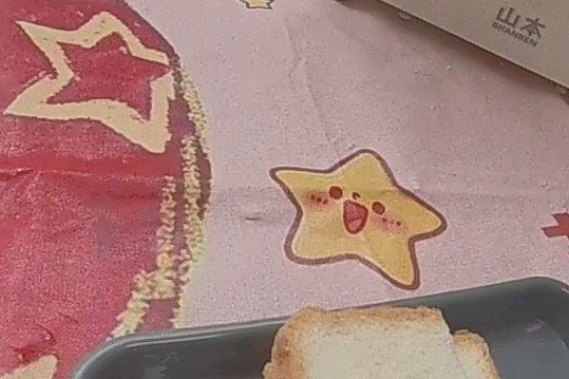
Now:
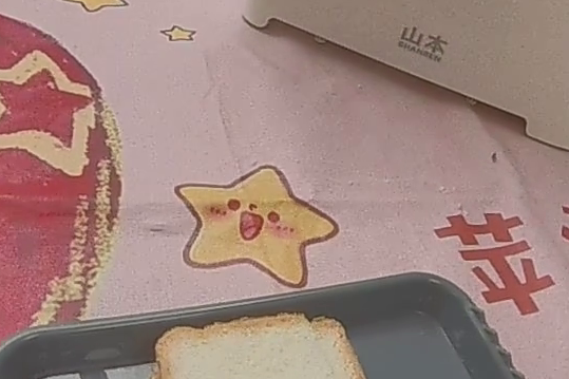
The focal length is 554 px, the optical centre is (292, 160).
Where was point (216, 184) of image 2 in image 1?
[314, 168]
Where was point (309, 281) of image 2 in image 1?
[422, 282]
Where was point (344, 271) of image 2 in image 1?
[457, 273]
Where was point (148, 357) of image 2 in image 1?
[258, 367]
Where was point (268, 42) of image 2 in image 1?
[351, 16]
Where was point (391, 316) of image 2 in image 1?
[510, 324]
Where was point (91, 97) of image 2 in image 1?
[168, 65]
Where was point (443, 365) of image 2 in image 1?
out of view
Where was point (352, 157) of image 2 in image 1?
[450, 144]
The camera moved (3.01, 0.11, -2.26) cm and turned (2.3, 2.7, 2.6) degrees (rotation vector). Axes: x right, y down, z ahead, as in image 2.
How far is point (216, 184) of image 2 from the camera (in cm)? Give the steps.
In image 1: (314, 168)
Lens distortion: small
Corrected for the turn = (314, 168) rotated by (-2.3, -2.7, -2.6) degrees = (289, 190)
Disparity in x = 289 - 216 = 73 px
Pixels from centre = 289 - 292 = -3 px
Depth = (focal length * move right - pixels from centre * move ahead) / disparity = (554 * 3.01 - (-3) * (-2.26)) / 73 = (1667.54 - 6.78) / 73 = 1660.76 / 73 = 22.8 cm
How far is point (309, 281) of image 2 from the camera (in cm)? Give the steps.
In image 1: (422, 282)
Lens distortion: small
Corrected for the turn = (422, 282) rotated by (-2.3, -2.7, -2.6) degrees = (402, 299)
Disparity in x = 402 - 309 = 93 px
Pixels from centre = 402 - 292 = 110 px
Depth = (focal length * move right - pixels from centre * move ahead) / disparity = (554 * 3.01 - 110 * (-2.26)) / 93 = (1667.54 - (-248.6)) / 93 = 1916.14 / 93 = 20.6 cm
